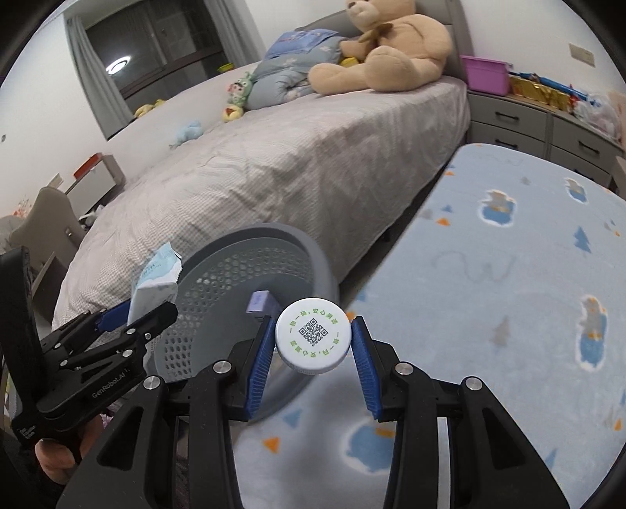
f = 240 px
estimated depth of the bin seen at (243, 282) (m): 0.393
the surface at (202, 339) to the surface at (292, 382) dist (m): 0.250
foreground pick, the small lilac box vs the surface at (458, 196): surface at (458, 196)
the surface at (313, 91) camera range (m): 1.165
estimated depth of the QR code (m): 0.114
